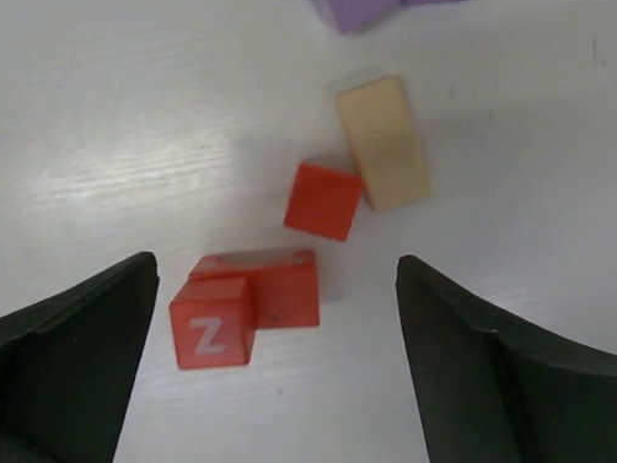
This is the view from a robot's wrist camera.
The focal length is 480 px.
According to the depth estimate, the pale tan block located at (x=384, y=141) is 222 mm from the camera.
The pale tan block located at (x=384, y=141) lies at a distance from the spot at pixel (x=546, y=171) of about 86 mm.
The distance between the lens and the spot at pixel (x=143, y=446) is 271 mm.
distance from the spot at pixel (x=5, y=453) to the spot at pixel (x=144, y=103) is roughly 188 mm
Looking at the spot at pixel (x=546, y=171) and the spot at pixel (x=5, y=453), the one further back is the spot at pixel (x=546, y=171).
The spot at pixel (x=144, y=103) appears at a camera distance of 232 mm.
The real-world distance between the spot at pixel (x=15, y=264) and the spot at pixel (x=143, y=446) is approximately 122 mm.
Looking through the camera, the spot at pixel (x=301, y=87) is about 231 mm away.
